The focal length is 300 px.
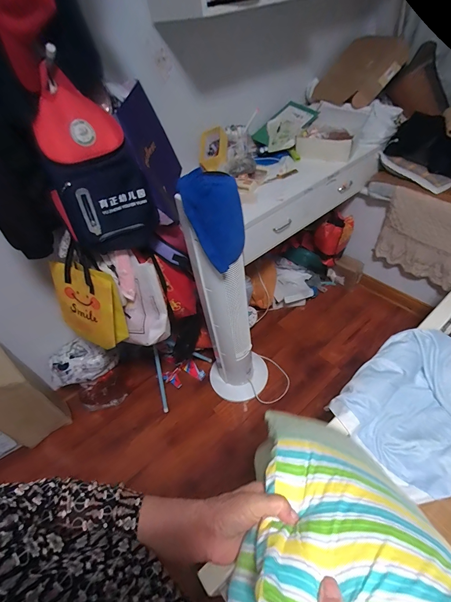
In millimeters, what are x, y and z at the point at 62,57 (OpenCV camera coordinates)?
(-324, -483, 591)

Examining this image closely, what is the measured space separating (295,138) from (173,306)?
0.906m

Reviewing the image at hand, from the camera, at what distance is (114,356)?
141.6cm

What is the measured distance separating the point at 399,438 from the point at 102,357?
116.9 cm

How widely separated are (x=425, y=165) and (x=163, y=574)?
154.6 cm

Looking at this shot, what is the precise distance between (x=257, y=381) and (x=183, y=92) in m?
1.278

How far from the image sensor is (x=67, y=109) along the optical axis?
0.681 meters

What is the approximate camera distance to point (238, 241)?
0.879m

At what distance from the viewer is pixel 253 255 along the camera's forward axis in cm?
117.4

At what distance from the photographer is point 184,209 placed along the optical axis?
784mm

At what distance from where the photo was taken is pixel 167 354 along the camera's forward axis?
5.110 feet

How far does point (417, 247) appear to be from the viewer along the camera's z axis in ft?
4.535

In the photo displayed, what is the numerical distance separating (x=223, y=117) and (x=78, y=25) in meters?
0.886

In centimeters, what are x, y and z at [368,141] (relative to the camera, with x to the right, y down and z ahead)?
(61.5, -68.9, 128.3)

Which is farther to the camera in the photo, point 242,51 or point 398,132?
point 398,132

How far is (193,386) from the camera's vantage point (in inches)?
58.27

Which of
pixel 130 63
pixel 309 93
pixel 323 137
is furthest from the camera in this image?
pixel 309 93

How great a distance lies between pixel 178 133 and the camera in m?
1.295

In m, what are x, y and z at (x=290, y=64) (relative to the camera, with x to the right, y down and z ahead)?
(0.288, -1.048, 1.321)

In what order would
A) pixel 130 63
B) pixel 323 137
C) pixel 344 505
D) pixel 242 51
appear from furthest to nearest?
pixel 323 137 → pixel 242 51 → pixel 130 63 → pixel 344 505

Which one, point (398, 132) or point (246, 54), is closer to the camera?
point (246, 54)

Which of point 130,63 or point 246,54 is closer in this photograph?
point 130,63

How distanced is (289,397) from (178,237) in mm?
891
